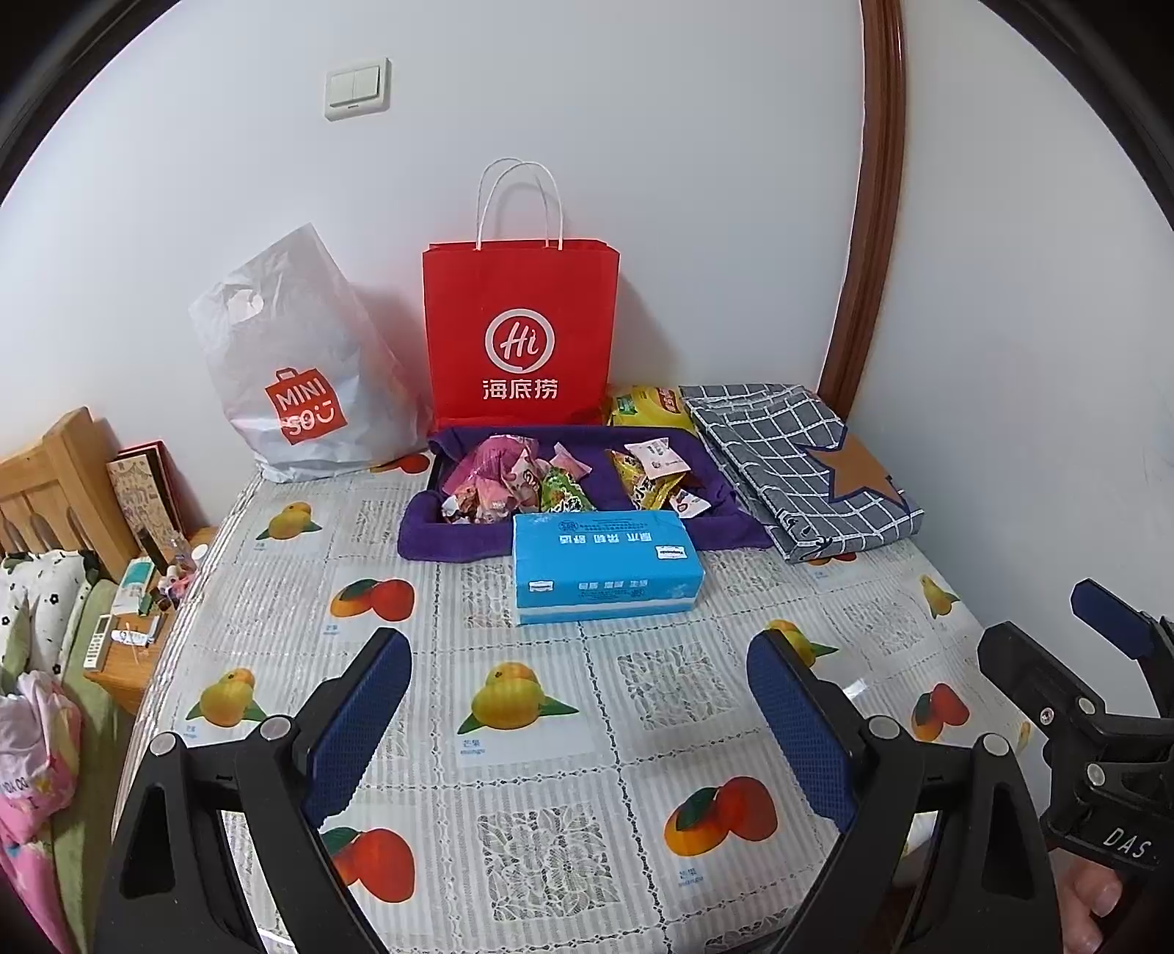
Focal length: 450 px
The horizontal direction the blue tissue pack must move in the image to reach the folded grey checked cloth at (793, 463) is right.
The translation of the red paper bag at (522, 338) that puts it where the blue tissue pack at (606, 566) is, in camera coordinates, is 4in right, 10in down and 6in back.
Sliding the purple fabric tray at (434, 533) over to the white MINISO plastic bag at (301, 382) would move it in the image in this vertical direction: up.
In the image, the yellow packet is, relative to the purple fabric tray at (434, 533), on the right.
